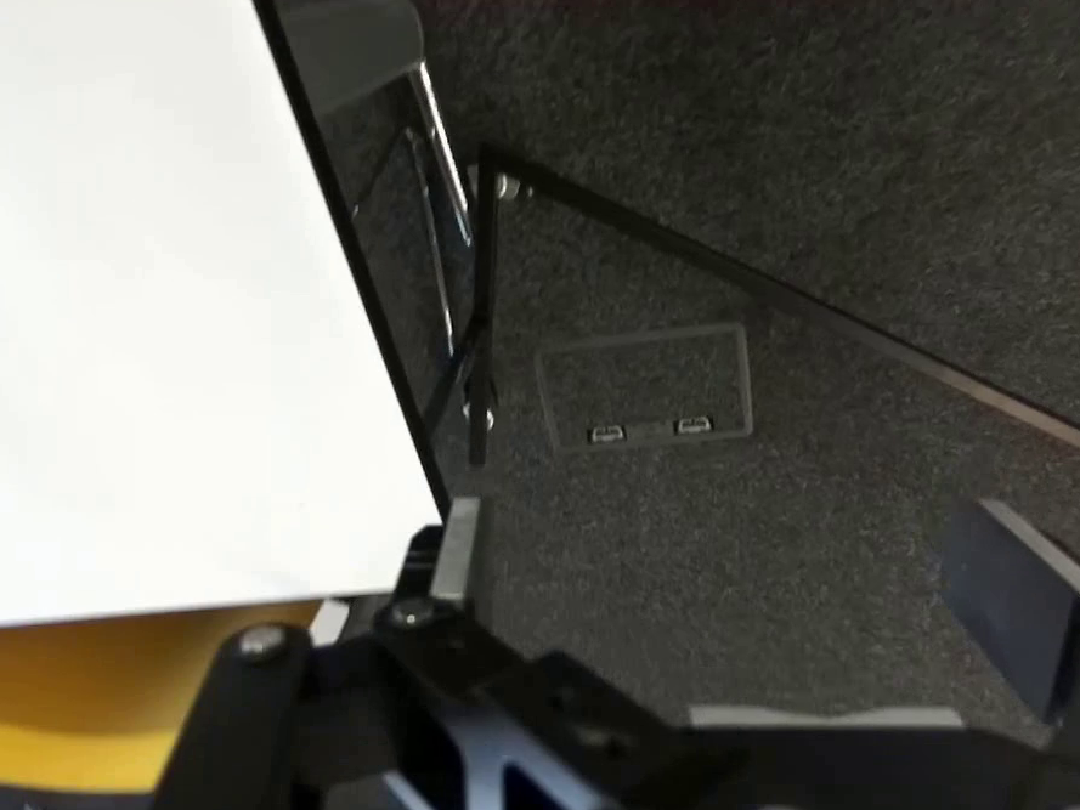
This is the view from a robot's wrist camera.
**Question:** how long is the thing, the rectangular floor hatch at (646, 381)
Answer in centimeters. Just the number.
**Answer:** 34.8

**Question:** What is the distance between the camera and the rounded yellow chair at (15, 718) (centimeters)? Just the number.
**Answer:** 86.3

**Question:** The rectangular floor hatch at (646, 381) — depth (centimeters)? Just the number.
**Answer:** 137.7

